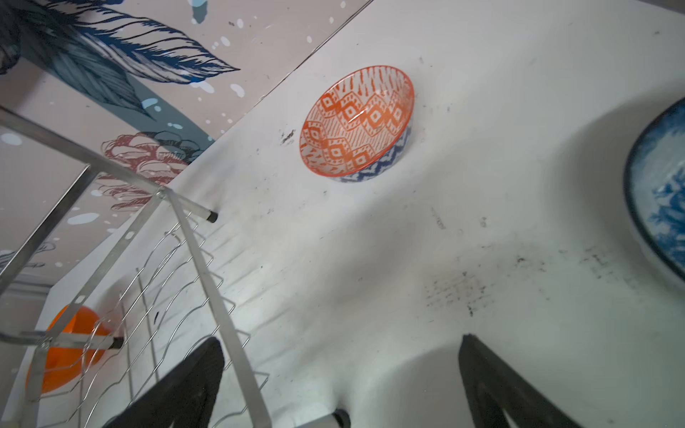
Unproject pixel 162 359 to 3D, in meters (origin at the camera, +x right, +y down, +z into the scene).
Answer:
(-0.226, 0.176, 0.302)

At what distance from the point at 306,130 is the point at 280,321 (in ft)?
0.608

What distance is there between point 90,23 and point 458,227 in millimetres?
564

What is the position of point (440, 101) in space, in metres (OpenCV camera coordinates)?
(0.103, -0.107, 0.251)

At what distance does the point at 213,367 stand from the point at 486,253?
0.180 meters

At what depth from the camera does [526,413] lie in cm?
6.1

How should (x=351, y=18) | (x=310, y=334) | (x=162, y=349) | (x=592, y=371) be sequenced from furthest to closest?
1. (x=351, y=18)
2. (x=162, y=349)
3. (x=310, y=334)
4. (x=592, y=371)

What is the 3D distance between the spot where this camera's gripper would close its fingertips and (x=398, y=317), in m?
0.110

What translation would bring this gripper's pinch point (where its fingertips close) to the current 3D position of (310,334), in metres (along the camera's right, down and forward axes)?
(-0.027, 0.056, 0.126)

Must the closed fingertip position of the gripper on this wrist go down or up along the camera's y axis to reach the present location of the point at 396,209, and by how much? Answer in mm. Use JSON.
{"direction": "up", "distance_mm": 52}

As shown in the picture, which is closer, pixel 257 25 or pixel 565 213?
pixel 565 213

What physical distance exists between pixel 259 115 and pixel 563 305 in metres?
0.457

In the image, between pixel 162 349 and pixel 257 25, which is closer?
pixel 162 349

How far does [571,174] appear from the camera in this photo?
0.560 ft

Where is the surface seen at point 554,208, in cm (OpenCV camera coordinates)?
(14.9, -0.1, 16.8)

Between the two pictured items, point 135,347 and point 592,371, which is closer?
point 592,371

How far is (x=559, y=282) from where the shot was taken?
0.152 metres

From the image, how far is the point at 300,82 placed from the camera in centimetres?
40.5

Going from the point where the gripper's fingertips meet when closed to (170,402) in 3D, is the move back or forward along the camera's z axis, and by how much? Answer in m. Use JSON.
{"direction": "back", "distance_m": 0.028}

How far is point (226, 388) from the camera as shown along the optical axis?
242 mm

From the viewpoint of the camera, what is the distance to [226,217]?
1.174 ft

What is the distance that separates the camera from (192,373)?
7.5cm

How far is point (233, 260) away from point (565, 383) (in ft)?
1.050

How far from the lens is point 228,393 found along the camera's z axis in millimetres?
239

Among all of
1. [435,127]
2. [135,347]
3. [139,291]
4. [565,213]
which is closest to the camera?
[565,213]

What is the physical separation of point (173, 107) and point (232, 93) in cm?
11.3

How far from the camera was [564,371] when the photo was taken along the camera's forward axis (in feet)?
0.448
